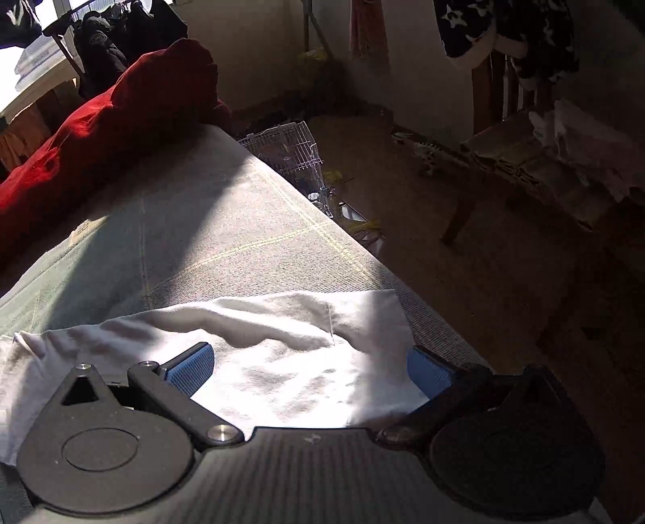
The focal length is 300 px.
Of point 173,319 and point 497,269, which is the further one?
point 497,269

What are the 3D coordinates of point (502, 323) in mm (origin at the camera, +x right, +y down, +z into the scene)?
(490, 119, 655)

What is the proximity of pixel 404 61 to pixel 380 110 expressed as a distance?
1.600 ft

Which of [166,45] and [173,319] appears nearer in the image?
[173,319]

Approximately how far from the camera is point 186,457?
1.84 inches

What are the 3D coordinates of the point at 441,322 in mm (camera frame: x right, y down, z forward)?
(88, 31, 190)

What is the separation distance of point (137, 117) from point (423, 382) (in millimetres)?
565

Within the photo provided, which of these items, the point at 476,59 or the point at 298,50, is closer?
the point at 476,59

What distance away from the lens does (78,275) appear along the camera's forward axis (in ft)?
0.870

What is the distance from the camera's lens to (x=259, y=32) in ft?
5.246

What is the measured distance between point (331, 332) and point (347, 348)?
14mm

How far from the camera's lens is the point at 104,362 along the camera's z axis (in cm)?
17.9

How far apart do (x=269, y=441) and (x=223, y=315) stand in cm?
13.6

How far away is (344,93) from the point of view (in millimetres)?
1681

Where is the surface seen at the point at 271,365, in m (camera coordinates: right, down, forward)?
(-0.023, 0.050, 0.164)

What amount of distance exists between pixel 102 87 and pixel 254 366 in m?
1.389

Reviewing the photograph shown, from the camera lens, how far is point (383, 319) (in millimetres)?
186

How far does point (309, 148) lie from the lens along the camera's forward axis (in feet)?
2.640

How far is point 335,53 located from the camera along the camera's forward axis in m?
1.503

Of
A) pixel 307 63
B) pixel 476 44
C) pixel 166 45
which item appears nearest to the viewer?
pixel 476 44

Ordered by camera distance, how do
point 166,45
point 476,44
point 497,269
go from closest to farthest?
point 476,44
point 497,269
point 166,45

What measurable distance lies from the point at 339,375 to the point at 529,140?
592mm

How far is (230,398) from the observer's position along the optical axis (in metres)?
0.151
